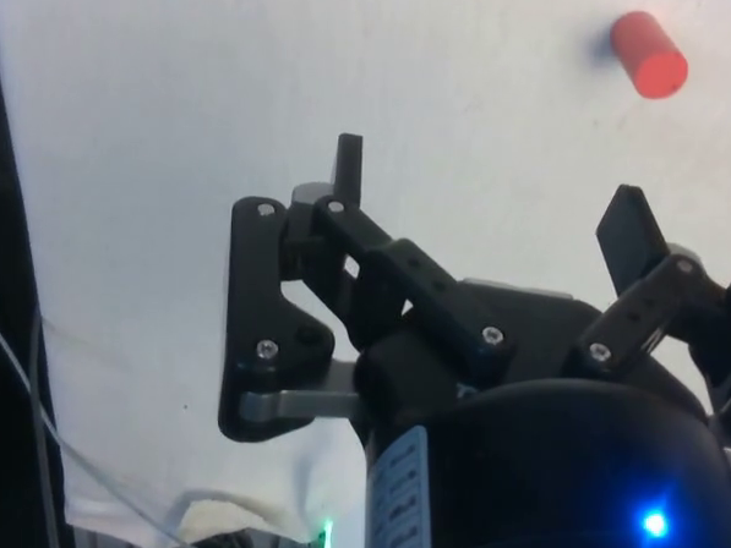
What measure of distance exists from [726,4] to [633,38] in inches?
2.58

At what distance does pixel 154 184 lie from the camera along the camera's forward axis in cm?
53.6

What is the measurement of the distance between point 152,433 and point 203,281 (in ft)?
0.66

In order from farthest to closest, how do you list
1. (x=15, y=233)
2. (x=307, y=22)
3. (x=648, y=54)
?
(x=15, y=233)
(x=307, y=22)
(x=648, y=54)

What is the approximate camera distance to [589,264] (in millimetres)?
561

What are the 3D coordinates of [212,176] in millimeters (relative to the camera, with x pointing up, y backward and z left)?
(69, -529, 108)

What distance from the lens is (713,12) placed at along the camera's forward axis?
1.447 feet

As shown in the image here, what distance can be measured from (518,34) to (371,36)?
8.9 cm

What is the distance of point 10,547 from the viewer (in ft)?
2.77

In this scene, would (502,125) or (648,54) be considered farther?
(502,125)

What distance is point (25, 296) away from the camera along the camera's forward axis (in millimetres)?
610

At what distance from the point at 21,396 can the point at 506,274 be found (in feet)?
1.47

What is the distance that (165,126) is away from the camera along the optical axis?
50.6 centimetres

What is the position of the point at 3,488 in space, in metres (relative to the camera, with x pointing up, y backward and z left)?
(-0.221, -0.773, 0.372)

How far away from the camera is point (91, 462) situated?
745 mm

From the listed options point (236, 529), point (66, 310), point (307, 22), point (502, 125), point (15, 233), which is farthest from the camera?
point (236, 529)

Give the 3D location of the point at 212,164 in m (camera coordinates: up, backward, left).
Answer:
(0.076, -0.523, 0.107)

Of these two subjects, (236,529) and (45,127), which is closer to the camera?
(45,127)

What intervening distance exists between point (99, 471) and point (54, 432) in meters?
0.07

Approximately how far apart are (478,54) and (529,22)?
35 millimetres

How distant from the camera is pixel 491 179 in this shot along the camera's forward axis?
519 mm

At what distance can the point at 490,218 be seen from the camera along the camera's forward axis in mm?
540

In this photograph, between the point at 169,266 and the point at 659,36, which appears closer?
the point at 659,36
